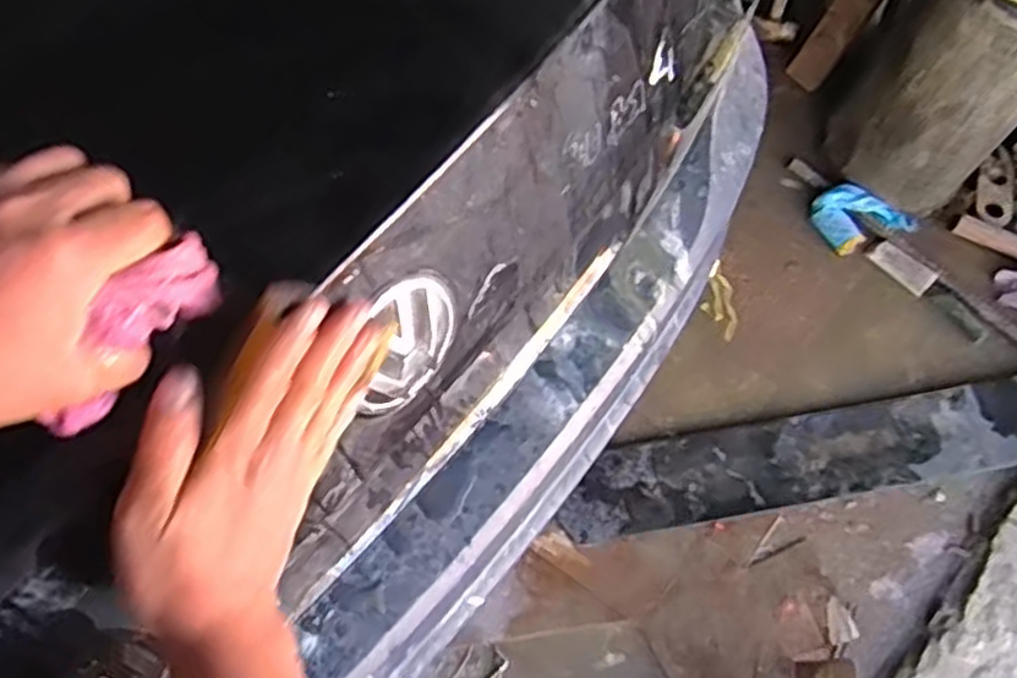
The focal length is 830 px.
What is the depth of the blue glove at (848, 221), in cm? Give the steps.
Edge pixels: (829, 248), (912, 217)
Real size ≈ 18.5 cm
Size in the image = sqrt((912 - 829)^2 + (248 - 217)^2) = 89 px
Depth = focal length * real size / size in the image = 830 * 18.5 / 89 = 172.5 cm
